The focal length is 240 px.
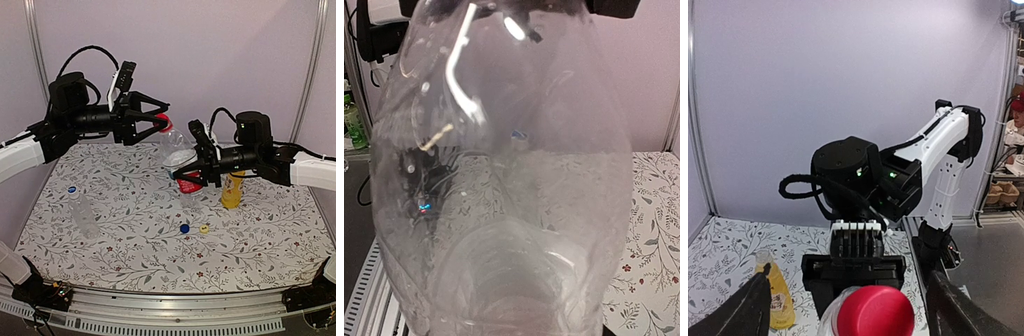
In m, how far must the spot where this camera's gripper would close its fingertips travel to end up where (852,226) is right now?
0.070

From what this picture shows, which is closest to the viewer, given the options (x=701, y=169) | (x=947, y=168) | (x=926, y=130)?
(x=926, y=130)

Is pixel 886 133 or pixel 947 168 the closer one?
pixel 947 168

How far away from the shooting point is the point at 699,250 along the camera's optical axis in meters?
0.606

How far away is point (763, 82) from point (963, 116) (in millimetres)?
561

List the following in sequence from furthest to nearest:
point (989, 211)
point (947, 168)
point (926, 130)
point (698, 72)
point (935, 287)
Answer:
1. point (989, 211)
2. point (698, 72)
3. point (947, 168)
4. point (926, 130)
5. point (935, 287)

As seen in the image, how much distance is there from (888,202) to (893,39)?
1.699 ft

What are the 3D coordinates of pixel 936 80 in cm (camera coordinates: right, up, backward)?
(24.2, 25.8, -65.3)

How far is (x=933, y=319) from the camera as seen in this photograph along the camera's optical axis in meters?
0.082

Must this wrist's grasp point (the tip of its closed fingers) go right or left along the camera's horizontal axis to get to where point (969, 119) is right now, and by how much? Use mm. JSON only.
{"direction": "right", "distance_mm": 221}

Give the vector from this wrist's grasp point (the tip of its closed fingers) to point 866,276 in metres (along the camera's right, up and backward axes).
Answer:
(0.013, -0.046, -0.103)

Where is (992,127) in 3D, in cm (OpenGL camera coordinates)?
(46.1, 13.6, -70.7)

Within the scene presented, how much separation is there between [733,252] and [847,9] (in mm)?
787

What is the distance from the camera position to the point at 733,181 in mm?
785

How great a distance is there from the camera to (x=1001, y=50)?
604 millimetres

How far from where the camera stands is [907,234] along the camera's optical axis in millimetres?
766

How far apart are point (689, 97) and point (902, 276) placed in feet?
2.647

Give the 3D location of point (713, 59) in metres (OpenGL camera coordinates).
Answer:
(-0.452, 0.345, -0.613)

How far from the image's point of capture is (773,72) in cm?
64.0

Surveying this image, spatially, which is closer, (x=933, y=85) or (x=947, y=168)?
(x=947, y=168)

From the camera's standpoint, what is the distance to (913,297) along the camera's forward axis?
1.747ft

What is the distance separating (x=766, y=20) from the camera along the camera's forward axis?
57.6 cm

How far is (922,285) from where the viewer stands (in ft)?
1.862

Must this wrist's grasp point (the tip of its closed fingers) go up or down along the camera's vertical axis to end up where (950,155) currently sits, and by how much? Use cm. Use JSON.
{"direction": "up", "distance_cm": 7.7}

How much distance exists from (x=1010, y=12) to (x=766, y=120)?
2.727 feet

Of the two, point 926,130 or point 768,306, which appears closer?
point 768,306

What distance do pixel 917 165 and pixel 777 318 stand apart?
40.5cm
